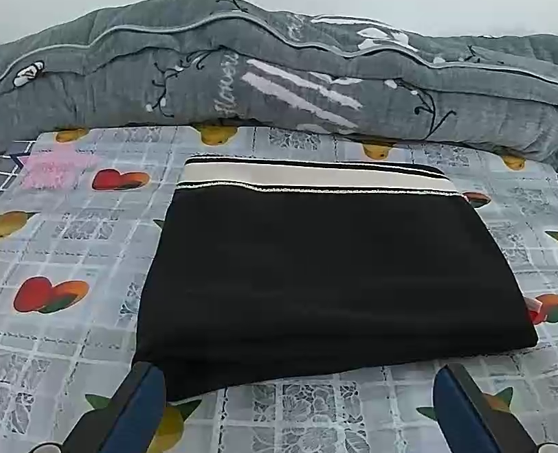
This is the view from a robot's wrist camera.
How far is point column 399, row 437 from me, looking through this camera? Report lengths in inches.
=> Around 10.2in.
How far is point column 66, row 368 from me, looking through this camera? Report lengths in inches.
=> Around 11.5in.
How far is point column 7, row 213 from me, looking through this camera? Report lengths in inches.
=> Around 18.5in.
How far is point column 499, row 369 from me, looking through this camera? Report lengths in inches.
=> Around 11.9in.
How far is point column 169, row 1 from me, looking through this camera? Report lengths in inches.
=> Around 24.9in.
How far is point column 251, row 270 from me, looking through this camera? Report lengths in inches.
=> Around 14.0in.
